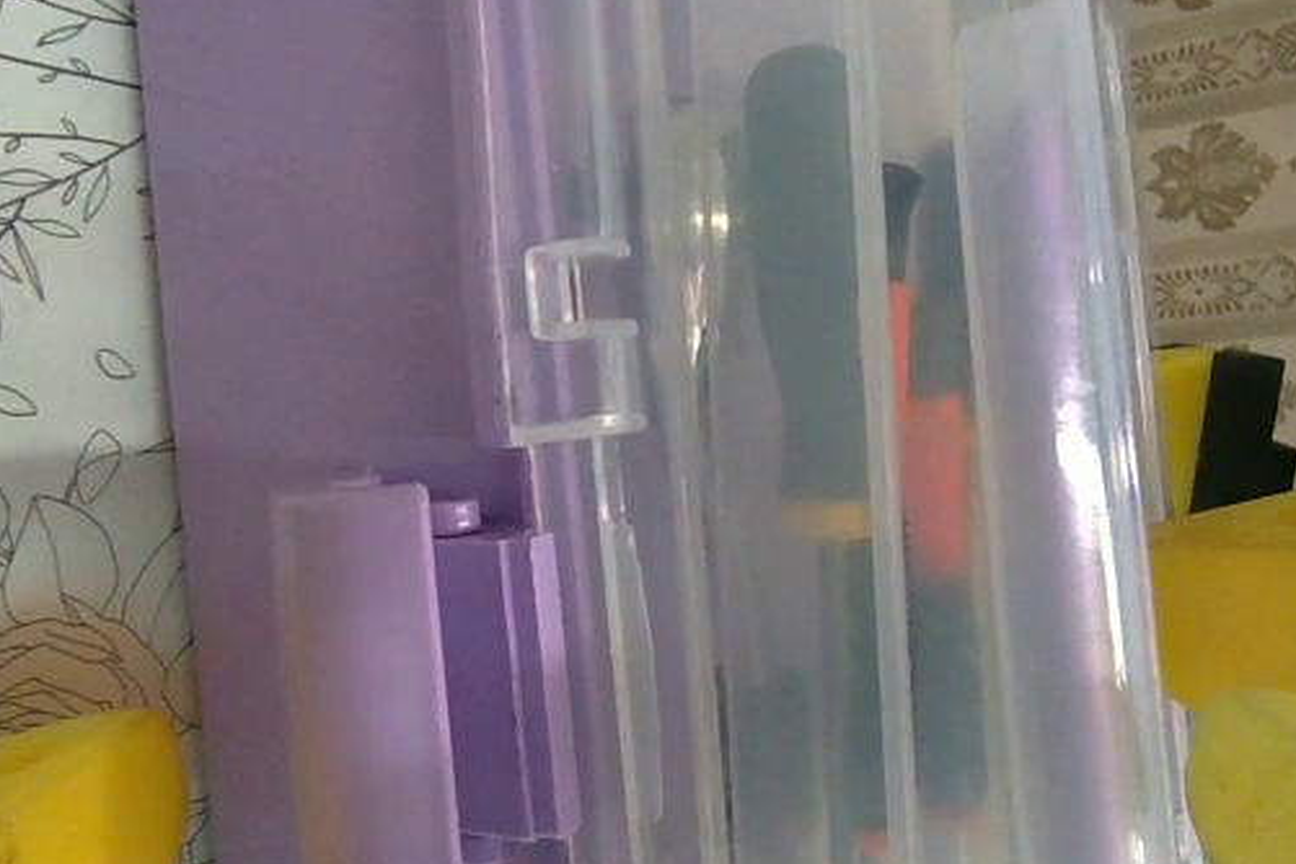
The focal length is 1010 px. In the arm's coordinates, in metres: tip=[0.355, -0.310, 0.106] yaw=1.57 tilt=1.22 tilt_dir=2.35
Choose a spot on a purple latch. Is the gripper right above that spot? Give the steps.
Purple latch: pixel (453, 694)
Spot straight below the gripper: (514, 745)
Error right in the image ≈ 0.000 m
Error up in the image ≈ 0.005 m
Image right, in the arm's axes = (cos(yaw), sin(yaw)) = (cos(1.57), sin(1.57)) = (0.001, 1.000)
Image up, in the arm's axes = (-sin(yaw), cos(yaw)) = (-1.000, 0.001)
Move = error right × image right + error up × image up = 0.000 × (0.001, 1.000) + 0.005 × (-1.000, 0.001) = (-0.005, 0.000) m
New position = tip + move = (0.355, -0.310) + (-0.005, 0.000) = (0.350, -0.310) m
Length of the move = √((-0.005)² + 0.000²) = 0.005 m
Lined up (within 0.02 m)? 0.005 < 0.02, so yes
